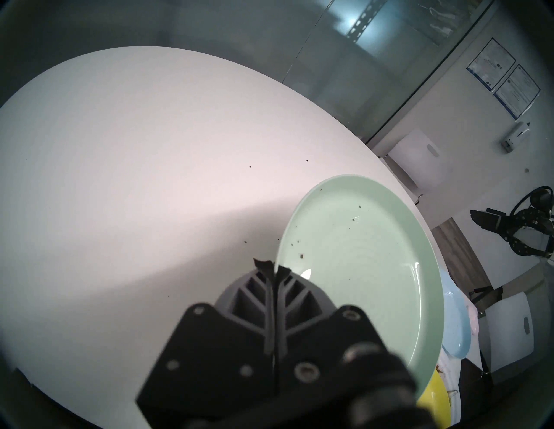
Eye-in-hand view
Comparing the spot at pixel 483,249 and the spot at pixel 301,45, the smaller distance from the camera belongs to the spot at pixel 301,45.
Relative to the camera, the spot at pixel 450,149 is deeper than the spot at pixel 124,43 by 39.6 inches.
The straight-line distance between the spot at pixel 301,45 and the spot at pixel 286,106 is 15.5 inches.
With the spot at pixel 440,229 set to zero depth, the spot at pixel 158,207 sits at -97.2 inches.
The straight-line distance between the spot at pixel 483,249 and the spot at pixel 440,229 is 25.0 inches.
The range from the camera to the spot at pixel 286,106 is 20.4 inches.
